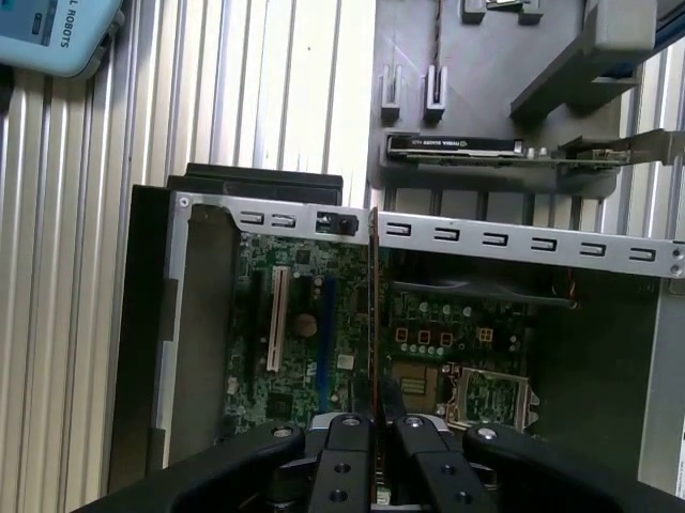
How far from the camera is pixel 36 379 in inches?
15.26

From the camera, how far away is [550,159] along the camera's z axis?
0.915 feet

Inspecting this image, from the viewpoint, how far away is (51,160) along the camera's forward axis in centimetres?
38.3

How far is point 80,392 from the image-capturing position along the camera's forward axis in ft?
1.259

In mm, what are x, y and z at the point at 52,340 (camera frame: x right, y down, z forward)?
(-268, 73, 386)

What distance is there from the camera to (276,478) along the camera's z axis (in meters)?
0.102

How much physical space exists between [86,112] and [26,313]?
194mm

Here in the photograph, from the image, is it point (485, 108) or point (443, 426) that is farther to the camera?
point (485, 108)

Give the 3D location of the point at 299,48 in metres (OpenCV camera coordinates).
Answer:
(-0.038, -0.185, 0.366)

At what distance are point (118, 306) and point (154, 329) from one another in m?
0.207

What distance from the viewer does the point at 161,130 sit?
0.375 m

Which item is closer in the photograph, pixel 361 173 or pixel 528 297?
pixel 528 297

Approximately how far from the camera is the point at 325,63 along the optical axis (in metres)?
0.364

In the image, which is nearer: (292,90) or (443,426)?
(443,426)

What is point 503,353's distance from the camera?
13.72 inches

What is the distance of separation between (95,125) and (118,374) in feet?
0.894

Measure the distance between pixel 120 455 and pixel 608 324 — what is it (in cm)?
27.5
